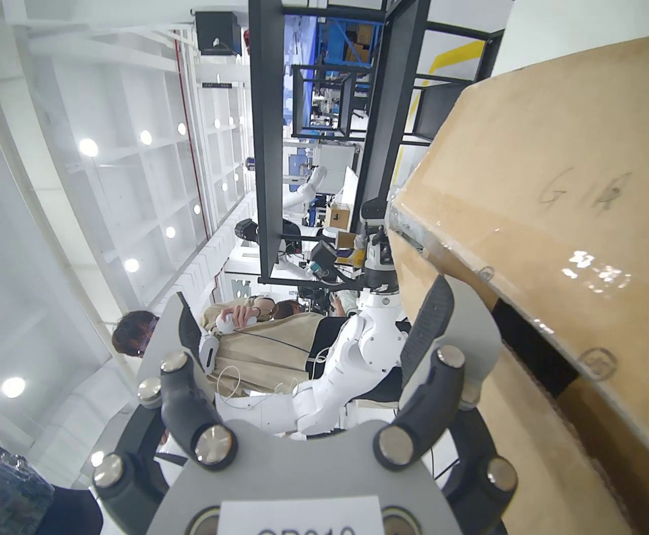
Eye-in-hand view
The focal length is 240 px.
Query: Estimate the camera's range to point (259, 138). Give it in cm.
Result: 59.1 centimeters
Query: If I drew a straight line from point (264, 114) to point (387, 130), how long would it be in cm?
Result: 31.8 centimeters
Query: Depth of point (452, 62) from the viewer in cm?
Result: 157.5 centimeters
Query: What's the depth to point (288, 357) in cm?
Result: 85.4 centimeters
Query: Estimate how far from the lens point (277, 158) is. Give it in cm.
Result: 76.0 centimeters
